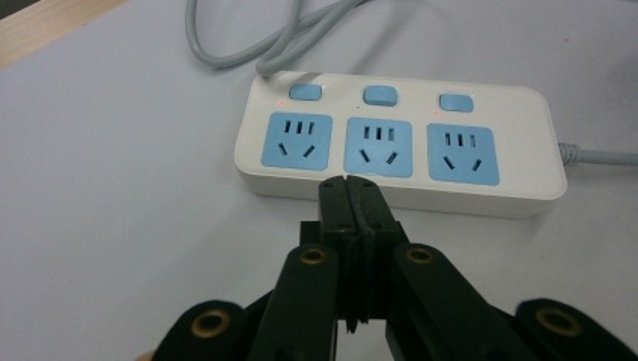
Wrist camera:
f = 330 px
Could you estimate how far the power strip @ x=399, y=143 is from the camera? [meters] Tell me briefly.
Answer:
The distance between the lens and the power strip @ x=399, y=143 is 0.171m.
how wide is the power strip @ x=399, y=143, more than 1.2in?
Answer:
yep
